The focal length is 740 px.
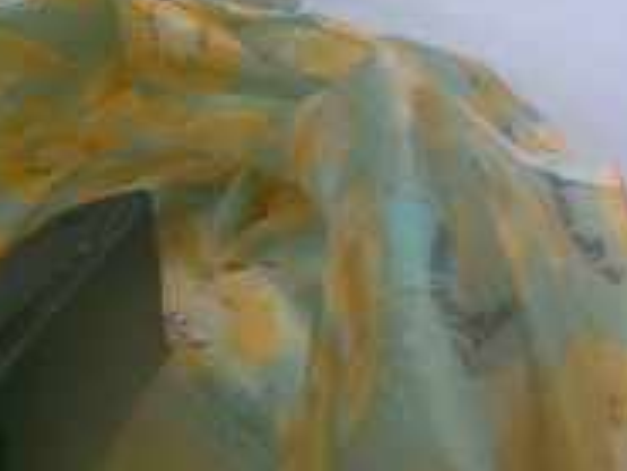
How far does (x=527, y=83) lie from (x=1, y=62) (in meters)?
0.207

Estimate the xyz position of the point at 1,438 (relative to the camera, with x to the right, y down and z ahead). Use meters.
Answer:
(-0.025, 0.016, 0.064)

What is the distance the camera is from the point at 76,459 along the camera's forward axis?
7.6 cm

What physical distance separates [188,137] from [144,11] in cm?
4.0

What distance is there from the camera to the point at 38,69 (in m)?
0.240

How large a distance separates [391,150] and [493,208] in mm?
21

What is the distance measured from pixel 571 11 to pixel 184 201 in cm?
22.0

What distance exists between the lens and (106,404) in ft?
0.270

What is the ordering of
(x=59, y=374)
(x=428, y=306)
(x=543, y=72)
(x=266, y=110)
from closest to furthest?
(x=59, y=374), (x=428, y=306), (x=266, y=110), (x=543, y=72)

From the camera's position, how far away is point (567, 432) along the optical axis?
11.1 cm

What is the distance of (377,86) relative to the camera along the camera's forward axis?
0.138 metres

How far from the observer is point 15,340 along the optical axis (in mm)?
67

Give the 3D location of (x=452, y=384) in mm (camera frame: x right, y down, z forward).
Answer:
(19, 20, 101)

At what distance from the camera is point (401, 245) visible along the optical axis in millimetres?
112

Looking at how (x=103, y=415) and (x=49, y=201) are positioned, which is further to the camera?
(x=49, y=201)

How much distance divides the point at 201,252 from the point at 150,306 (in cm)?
15.3

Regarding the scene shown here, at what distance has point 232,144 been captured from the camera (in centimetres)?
23.3

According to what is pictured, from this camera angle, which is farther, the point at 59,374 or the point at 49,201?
the point at 49,201

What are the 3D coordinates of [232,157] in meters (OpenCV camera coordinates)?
(-0.025, -0.025, 0.236)

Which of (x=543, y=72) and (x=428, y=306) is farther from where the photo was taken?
(x=543, y=72)

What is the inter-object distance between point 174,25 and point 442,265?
5.53 inches

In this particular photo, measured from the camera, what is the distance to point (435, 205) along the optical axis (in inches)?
4.76

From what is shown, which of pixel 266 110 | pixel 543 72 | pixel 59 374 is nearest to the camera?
pixel 59 374
